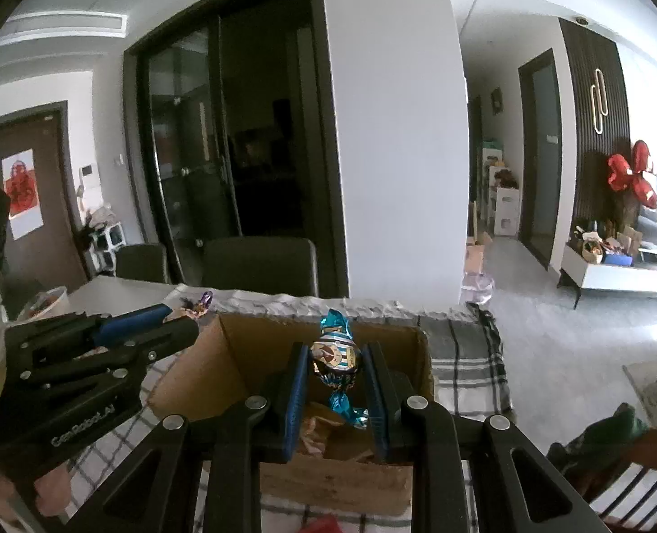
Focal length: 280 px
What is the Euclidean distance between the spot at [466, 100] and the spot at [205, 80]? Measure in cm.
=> In the real scene, the spot at [466, 100] and the spot at [205, 80] are separated by 145.8 centimetres, point to point.
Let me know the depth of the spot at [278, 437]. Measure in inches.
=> The spot at [278, 437] sits 2.5 inches from the camera.
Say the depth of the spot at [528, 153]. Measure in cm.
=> Looking through the camera, the spot at [528, 153] is about 235.0 centimetres away.
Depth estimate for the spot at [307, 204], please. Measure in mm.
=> From where the picture was taken, the spot at [307, 204] is about 1582 millimetres away.
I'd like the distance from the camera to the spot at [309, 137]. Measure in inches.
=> The distance between the lens and the spot at [309, 137] is 53.9 inches.
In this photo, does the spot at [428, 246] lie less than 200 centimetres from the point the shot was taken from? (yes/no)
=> yes
